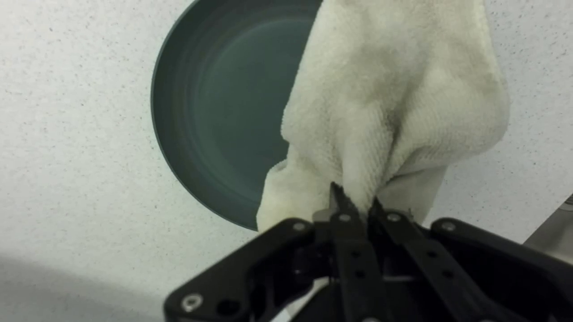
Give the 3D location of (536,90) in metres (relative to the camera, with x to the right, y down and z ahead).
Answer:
(0.231, -0.067, 0.305)

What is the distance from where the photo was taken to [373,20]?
15.4cm

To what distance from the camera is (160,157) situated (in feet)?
1.15

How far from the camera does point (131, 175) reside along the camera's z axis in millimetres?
362

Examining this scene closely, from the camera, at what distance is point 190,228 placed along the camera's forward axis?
39.6 centimetres

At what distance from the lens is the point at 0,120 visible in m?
0.34

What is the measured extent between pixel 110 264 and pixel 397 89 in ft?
1.40

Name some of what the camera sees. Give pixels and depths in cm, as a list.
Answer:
- cloth [380, 103]: 15.2 cm

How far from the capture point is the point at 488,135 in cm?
15.1

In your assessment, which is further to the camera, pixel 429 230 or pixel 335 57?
pixel 335 57

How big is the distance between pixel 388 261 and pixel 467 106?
8.3 centimetres

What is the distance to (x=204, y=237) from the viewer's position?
40.3 centimetres

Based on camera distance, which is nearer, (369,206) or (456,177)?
(369,206)

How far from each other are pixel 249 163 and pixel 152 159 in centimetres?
10.4

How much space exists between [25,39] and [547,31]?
459 mm

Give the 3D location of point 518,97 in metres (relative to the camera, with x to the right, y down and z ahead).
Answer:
(0.215, -0.061, 0.307)

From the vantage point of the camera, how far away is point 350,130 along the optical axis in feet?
0.50

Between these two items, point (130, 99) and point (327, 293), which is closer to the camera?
point (327, 293)
